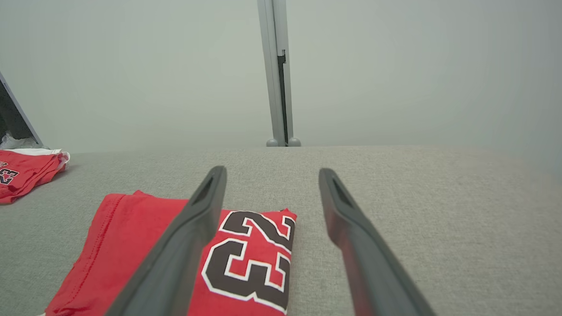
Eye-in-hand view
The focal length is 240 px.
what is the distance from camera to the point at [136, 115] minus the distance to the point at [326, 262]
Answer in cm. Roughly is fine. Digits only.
56
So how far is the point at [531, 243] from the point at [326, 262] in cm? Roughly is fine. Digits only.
20
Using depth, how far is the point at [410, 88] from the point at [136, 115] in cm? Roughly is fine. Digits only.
85
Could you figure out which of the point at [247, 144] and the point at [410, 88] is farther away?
point at [247, 144]
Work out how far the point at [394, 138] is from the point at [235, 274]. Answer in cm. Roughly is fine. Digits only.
66
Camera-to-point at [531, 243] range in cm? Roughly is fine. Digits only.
22
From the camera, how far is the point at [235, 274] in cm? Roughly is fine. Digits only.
18
